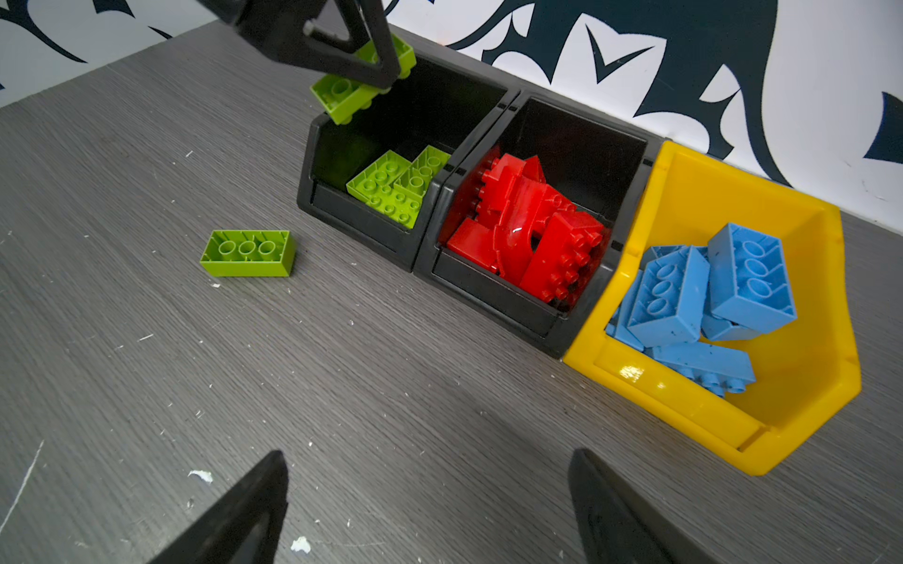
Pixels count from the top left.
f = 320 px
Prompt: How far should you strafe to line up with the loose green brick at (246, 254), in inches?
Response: 6.2 in to the left.

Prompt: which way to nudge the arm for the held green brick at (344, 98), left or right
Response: Left.

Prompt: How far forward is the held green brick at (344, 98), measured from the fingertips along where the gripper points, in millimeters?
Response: 177 mm.

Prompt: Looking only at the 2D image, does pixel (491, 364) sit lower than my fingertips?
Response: No.

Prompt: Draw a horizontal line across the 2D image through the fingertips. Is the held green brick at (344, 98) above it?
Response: Yes.

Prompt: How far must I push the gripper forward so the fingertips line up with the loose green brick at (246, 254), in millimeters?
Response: 177 mm.

